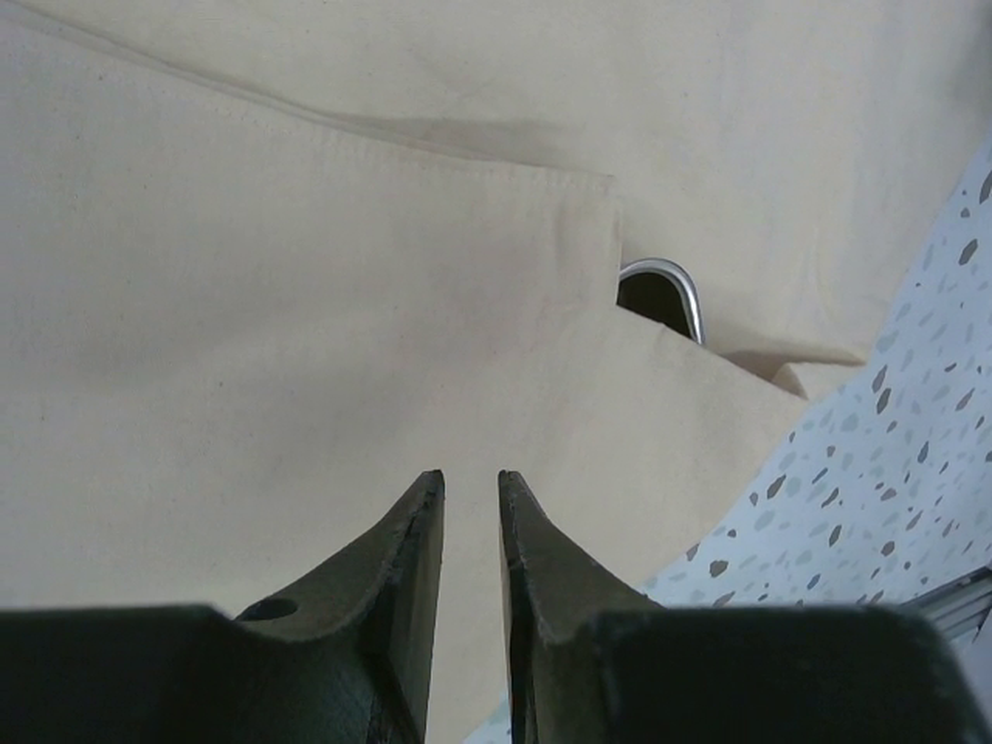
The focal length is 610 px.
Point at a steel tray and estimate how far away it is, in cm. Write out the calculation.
Location: (670, 289)
Edge pixels: (655, 321), (681, 267)
Span in pixels = sqrt((681 - 655)^2 + (321 - 267)^2) = 60 px
Physical span ≈ 2.4 cm
Depth = focal length * physical span / span in pixels = 610 * 2.4 / 60 = 24.4 cm
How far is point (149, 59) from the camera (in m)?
0.174
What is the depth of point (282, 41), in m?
0.186
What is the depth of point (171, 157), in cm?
18.5
